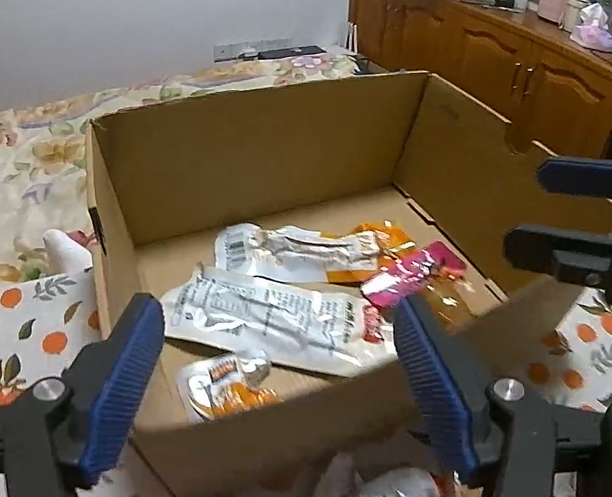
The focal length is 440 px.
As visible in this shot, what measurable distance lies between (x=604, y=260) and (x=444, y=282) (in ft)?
0.648

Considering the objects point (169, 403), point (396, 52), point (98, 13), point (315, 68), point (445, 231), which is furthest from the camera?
point (396, 52)

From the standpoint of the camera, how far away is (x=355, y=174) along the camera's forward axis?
0.413 metres

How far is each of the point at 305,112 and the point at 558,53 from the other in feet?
4.146

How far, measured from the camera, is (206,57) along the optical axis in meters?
1.940

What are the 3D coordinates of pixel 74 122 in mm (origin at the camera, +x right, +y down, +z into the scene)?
(-632, -330, 1043)

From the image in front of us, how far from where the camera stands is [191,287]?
30.5 centimetres

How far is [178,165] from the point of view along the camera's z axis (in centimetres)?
32.6

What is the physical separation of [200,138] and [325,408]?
0.230 meters

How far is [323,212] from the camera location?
0.407 m

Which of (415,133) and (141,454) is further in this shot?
(415,133)

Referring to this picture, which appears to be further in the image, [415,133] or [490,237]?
[415,133]

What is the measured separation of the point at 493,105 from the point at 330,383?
1.632m

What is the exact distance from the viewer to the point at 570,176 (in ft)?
0.602

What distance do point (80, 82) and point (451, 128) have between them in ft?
6.187

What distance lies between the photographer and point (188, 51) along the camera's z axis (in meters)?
1.877

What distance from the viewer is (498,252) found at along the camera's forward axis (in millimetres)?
340

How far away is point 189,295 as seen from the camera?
30.0cm

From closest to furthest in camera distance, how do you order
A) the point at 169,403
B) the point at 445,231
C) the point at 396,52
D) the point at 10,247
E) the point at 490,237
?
the point at 169,403, the point at 490,237, the point at 445,231, the point at 10,247, the point at 396,52

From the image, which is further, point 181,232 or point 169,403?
point 181,232

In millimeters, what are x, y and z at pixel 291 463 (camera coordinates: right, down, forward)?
(-7, 116, 215)

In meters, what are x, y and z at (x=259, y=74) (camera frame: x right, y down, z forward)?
(-0.145, -0.549, 1.310)

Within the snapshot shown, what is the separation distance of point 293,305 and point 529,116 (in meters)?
1.411
